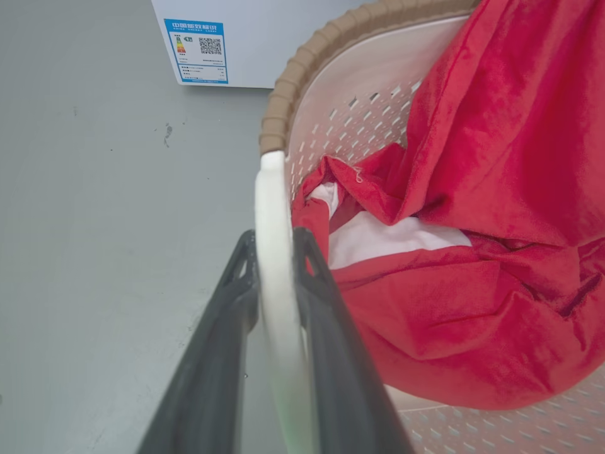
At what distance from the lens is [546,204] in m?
0.22

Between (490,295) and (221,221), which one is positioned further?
(221,221)

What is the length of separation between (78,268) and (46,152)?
0.690ft

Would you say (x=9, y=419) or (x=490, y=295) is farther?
(x=9, y=419)

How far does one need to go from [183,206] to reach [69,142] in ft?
0.76

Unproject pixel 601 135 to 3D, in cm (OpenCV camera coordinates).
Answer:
(16.9, -5.2, 17.4)

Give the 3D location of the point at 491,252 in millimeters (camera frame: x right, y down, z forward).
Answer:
(148, 20, 248)

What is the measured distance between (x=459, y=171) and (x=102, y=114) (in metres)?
0.56

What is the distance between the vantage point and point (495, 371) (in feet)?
0.76

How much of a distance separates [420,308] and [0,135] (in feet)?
2.24

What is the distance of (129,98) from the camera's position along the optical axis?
0.51 m

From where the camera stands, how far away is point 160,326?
420 mm

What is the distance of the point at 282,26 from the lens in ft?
1.22

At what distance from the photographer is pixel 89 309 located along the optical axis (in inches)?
16.78

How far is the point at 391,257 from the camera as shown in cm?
24.2

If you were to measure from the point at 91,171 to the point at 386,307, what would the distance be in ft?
1.62

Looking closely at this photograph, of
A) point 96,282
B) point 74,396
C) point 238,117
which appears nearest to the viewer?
point 74,396

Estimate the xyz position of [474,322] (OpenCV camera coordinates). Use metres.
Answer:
(0.126, 0.070, 0.233)

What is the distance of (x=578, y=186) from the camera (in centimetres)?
19.5

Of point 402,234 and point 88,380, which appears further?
point 88,380

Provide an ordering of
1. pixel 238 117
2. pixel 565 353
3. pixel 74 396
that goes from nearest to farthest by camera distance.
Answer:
pixel 565 353, pixel 74 396, pixel 238 117

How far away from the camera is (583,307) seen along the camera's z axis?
239 mm

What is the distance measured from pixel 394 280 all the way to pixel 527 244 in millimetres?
113
